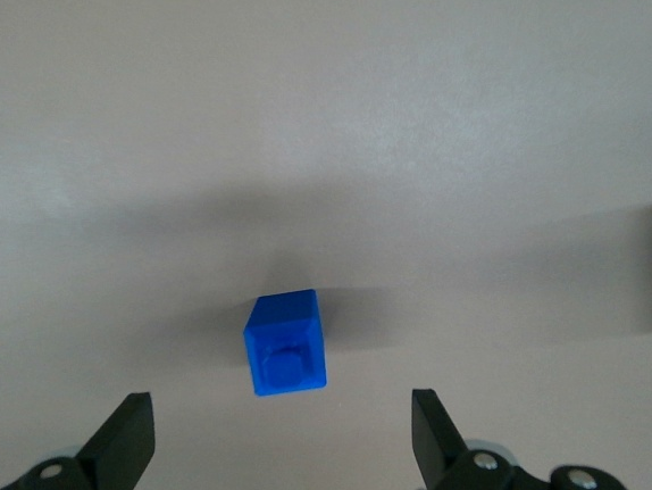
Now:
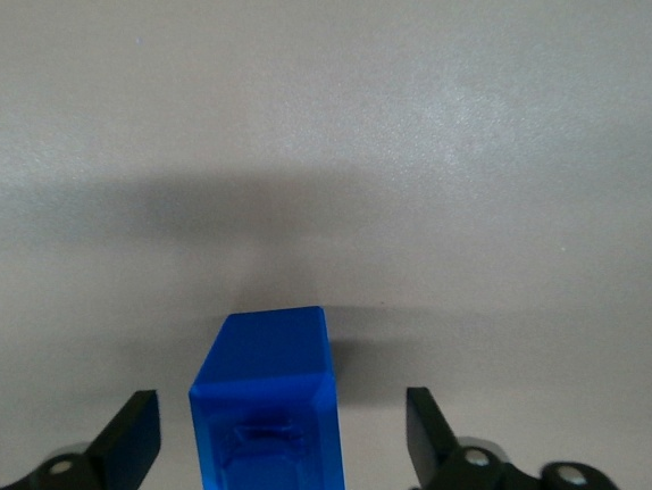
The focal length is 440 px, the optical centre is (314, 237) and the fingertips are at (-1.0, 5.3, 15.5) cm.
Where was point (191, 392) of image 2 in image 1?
[243, 330]
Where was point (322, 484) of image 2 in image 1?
[313, 374]
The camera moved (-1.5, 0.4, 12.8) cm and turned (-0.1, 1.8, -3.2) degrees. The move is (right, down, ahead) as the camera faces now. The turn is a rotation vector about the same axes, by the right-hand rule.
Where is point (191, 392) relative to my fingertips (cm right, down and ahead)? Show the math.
In image 1: (243, 330)
Lens distortion: small
Corrected for the turn = (243, 330) rotated by (0.1, -1.8, 3.2) degrees = (224, 325)
Shift in y = 325 - 392 = -67 px
Pixels from centre = 325 - 237 = 88 px
Depth = (focal length * move down - pixels from centre * move ahead) / shift = (440 * 0.4 - 88 * 12.8) / (-67) = (176 - 1126.4) / (-67) = -950.4 / (-67) = 14.2 cm
Right of the camera = (x - centre x) * depth / focal length = (191 - 314) * 14.2 / 440 = -4.0 cm
Down from the camera = (y - centre y) * depth / focal length = (392 - 237) * 14.2 / 440 = 5.0 cm
Offset = (right, down, depth) - fingertips = (-4.0, 5.0, 14.2) - (-1.0, 5.3, 15.5) = (-3.0, -0.3, -1.3) cm
Between the fingers? maybe
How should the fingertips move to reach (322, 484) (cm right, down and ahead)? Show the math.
In image 1: (313, 374)
Lens distortion: small
Corrected for the turn = (313, 374) rotated by (0.1, -1.8, 3.2) degrees = (292, 373)
Shift in y = 373 - 484 = -111 px
Pixels from centre = 373 - 237 = 136 px
Depth = (focal length * move down - pixels from centre * move ahead) / shift = (440 * 0.4 - 136 * 12.8) / (-111) = (176 - 1740.8) / (-111) = -1564.8 / (-111) = 14.1 cm
Right of the camera = (x - centre x) * depth / focal length = (322 - 314) * 14.1 / 440 = 0.3 cm
Down from the camera = (y - centre y) * depth / focal length = (484 - 237) * 14.1 / 440 = 7.9 cm
Offset = (right, down, depth) - fingertips = (0.3, 7.9, 14.1) - (-1.0, 5.3, 15.5) = (1.3, 2.6, -1.4) cm
Between the fingers? no
